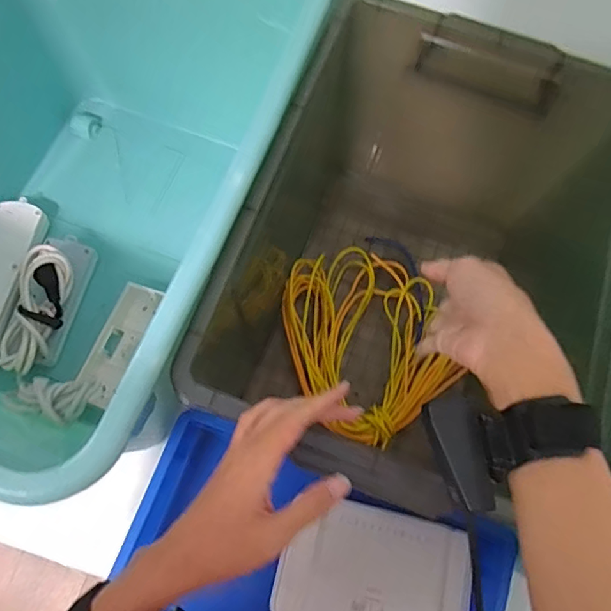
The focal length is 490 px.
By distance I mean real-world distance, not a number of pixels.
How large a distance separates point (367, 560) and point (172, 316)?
0.42 m

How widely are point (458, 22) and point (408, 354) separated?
1.359ft

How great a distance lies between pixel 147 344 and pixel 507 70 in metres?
0.51

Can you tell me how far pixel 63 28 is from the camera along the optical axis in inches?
28.12

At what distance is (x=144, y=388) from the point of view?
369 millimetres

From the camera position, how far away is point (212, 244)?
0.41 m

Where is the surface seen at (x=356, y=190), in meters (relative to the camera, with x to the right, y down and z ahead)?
(0.085, -0.190, 0.807)

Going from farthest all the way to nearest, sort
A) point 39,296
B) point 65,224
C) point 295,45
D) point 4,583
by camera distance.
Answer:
point 4,583 > point 65,224 > point 39,296 > point 295,45

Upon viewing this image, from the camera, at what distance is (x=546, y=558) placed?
0.867ft

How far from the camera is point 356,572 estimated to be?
0.59 meters

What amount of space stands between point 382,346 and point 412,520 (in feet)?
0.79

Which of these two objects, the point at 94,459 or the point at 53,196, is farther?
the point at 53,196

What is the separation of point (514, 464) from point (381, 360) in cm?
42.6

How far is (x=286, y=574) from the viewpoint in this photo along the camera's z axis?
1.923ft

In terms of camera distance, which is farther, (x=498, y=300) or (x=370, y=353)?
(x=370, y=353)

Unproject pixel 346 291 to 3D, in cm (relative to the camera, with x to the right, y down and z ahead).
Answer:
(6.2, -2.1, 74.0)

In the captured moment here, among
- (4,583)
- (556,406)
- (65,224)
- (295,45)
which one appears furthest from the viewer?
(4,583)

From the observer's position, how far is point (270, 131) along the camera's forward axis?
0.44 meters

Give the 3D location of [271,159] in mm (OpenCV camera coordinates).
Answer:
(-33, -140, 467)

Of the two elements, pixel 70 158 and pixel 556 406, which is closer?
pixel 556 406

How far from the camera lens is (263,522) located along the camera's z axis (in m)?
0.32

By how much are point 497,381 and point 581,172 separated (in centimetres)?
45.1

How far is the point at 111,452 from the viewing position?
0.35m
